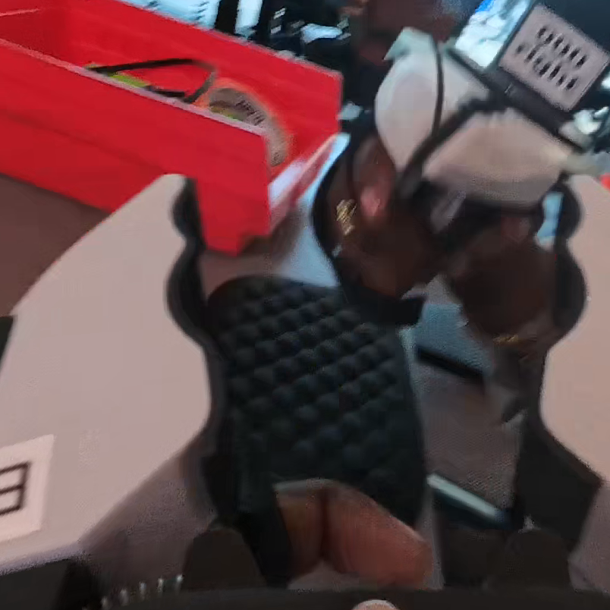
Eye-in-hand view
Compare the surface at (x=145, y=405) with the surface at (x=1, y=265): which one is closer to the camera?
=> The surface at (x=145, y=405).
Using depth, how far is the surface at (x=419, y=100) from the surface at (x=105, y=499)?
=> 122 millimetres.
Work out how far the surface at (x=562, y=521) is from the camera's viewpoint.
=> 73 millimetres.
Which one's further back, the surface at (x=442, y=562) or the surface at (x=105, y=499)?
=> The surface at (x=442, y=562).
